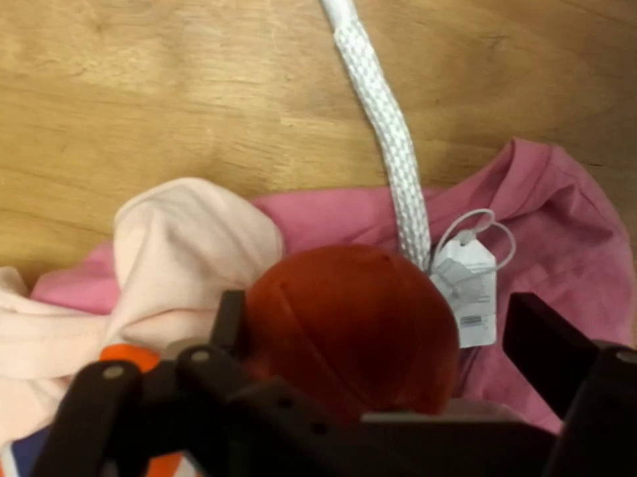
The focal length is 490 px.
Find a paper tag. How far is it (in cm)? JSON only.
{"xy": [464, 262], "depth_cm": 20.6}
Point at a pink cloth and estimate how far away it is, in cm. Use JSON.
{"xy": [570, 265], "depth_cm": 20.7}
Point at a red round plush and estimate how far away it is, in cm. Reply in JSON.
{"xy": [352, 328], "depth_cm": 15.2}
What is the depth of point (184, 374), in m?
0.109
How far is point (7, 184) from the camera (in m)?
0.232
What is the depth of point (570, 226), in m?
0.204
